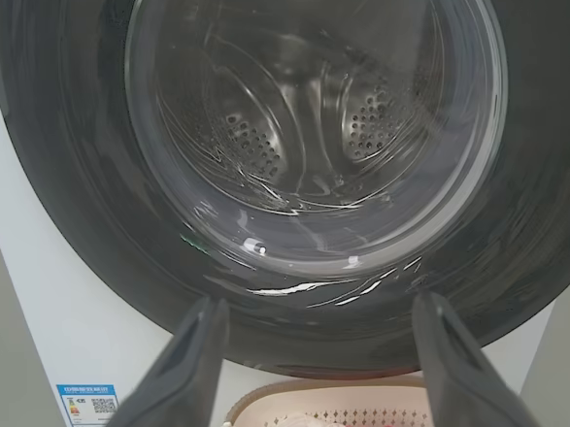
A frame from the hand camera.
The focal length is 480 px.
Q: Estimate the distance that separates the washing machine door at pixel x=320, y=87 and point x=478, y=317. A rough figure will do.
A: 270 mm
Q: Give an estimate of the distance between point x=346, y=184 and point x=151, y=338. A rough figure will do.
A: 278 mm
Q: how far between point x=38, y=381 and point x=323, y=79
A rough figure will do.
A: 649 mm
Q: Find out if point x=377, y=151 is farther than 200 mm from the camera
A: yes
